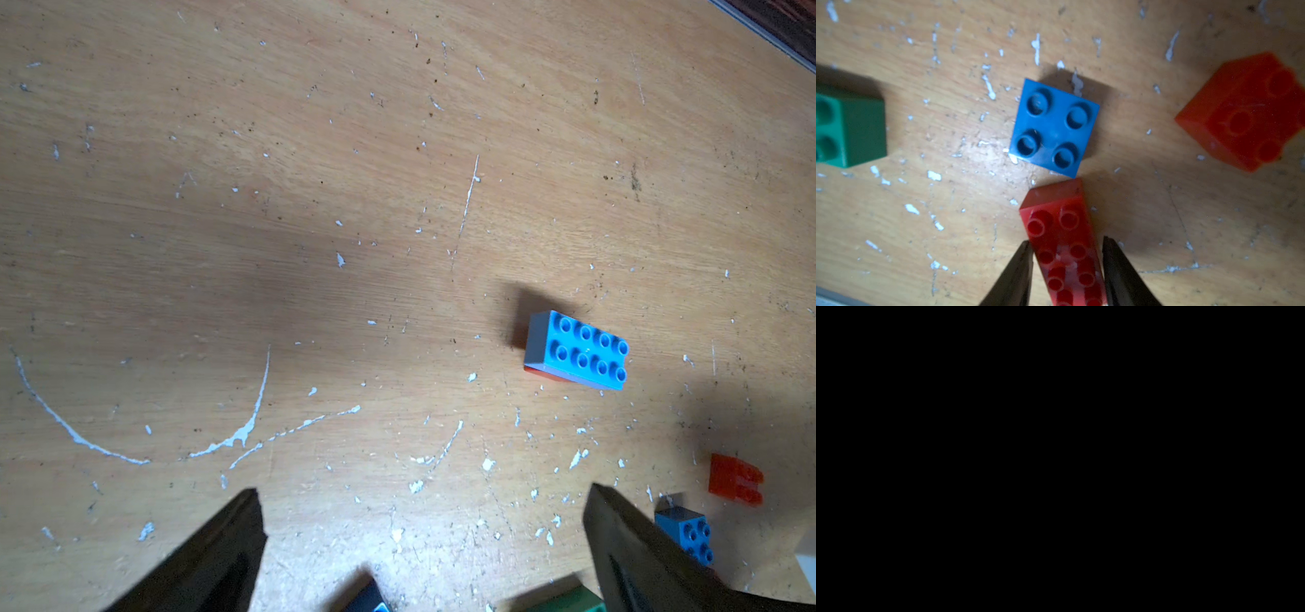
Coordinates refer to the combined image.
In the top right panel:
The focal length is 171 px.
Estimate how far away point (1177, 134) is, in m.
0.09
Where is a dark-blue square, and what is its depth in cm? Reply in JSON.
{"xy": [1054, 127], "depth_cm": 7.3}
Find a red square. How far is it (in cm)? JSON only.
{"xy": [1244, 111], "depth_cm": 6.2}
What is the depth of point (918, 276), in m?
0.12
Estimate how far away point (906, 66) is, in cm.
8.7
